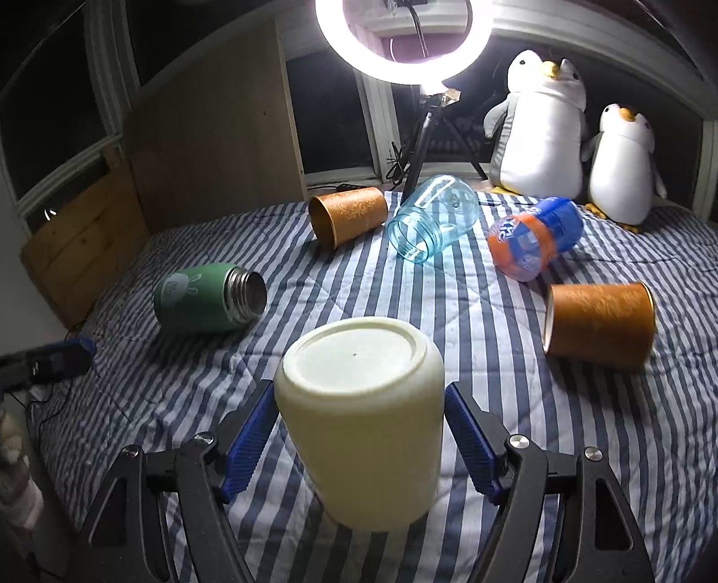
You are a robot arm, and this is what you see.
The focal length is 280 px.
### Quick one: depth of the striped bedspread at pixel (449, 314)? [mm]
242 millimetres

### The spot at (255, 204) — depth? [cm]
53.0 centimetres

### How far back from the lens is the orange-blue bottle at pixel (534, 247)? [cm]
21.6 centimetres

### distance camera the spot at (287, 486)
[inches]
6.0 inches

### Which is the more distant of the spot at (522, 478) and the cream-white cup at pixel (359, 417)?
the cream-white cup at pixel (359, 417)

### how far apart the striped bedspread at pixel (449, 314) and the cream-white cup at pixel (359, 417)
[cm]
18.0 centimetres

